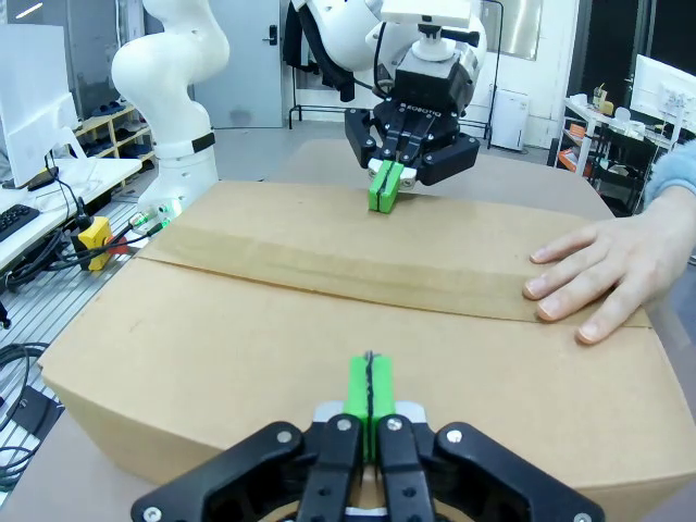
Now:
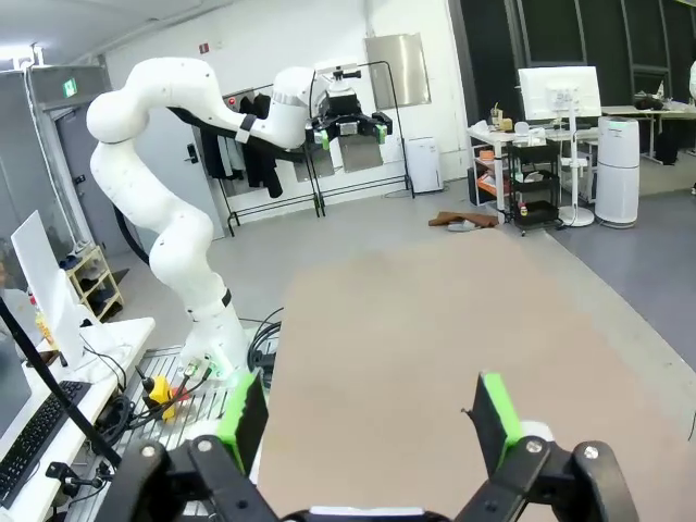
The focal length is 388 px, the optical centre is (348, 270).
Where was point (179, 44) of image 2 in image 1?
out of view
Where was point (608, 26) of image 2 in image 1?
out of view
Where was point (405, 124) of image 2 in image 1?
[502, 72]
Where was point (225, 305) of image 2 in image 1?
[196, 149]
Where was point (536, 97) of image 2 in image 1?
[648, 89]
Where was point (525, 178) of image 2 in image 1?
[610, 168]
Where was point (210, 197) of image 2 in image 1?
[279, 83]
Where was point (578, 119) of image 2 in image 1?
[682, 130]
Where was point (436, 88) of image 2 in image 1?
[545, 48]
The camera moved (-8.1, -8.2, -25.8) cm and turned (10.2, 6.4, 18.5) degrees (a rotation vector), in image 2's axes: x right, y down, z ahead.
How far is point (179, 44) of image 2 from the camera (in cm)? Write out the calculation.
Match in image 1: out of view, so can't triangulate
Depth by eye ≈ 352.0 cm
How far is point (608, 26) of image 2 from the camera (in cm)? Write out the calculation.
Match in image 1: out of view, so can't triangulate
Depth by eye ≈ 326.5 cm
